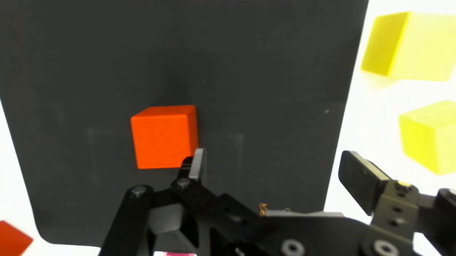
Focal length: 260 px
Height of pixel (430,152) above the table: 4.5 cm
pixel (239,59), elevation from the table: 0.0 cm
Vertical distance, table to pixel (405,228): 20.4 cm
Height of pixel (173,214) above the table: 18.2 cm
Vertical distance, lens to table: 27.3 cm
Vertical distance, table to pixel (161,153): 6.1 cm
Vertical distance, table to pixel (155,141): 6.1 cm
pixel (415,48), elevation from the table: 5.7 cm
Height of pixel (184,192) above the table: 17.9 cm
